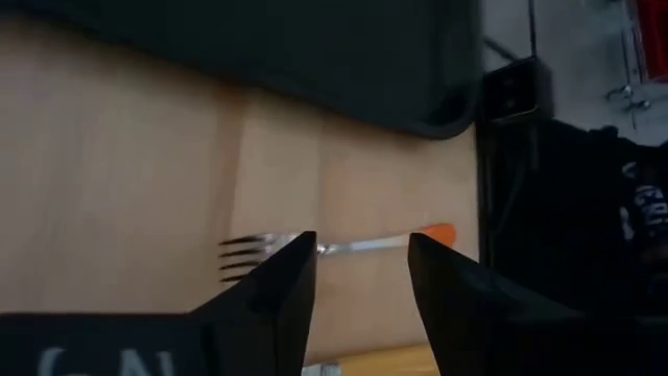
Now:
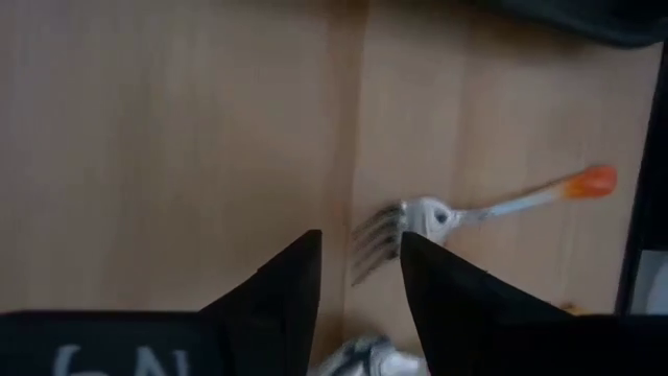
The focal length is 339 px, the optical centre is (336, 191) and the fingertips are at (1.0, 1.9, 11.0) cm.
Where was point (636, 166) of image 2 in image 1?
[473, 228]
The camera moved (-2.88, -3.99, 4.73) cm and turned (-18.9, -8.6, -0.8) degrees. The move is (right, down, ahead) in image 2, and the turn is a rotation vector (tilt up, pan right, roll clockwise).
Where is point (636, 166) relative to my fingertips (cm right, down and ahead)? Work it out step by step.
In image 1: (473, 228)
Lens distortion: small
Corrected for the turn = (473, 228) rotated by (18.9, 8.6, 0.8) degrees = (540, 116)
Shift in x = 540 − 636 = -96 px
Pixels from centre = 540 − 336 = 204 px
Depth = (focal length × move right − pixels from centre × move ahead) ÷ shift = (339 × (-2.88) − 204 × 4.73) ÷ (-96) = (-976.32 − 964.92) ÷ (-96) = -1941.24 ÷ (-96) = 20.2 cm
Right of the camera ≈ 18.1 cm
Down from the camera ≈ -1.5 cm
Offset = (right, down, depth) − fingertips = (18.1, -1.5, 20.2) − (1.0, 1.9, 11.0) = (17.1, -3.4, 9.2) cm
Between the fingers? no
